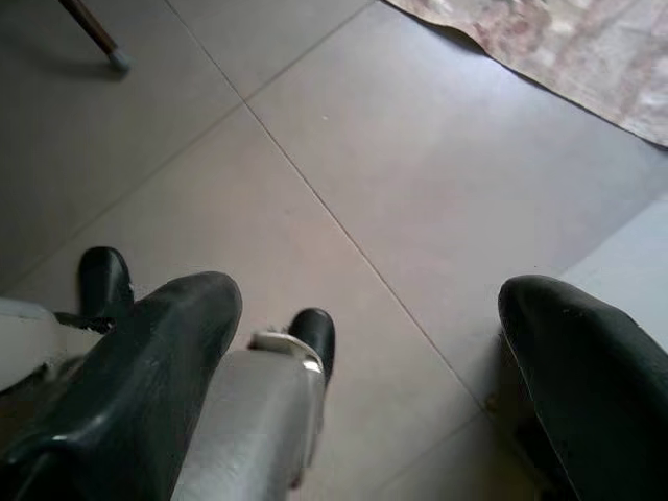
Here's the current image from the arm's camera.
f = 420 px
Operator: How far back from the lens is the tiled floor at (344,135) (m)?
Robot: ~0.625 m
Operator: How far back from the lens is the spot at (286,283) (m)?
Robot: ~0.620 m
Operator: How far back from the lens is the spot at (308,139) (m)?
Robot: ~0.628 m
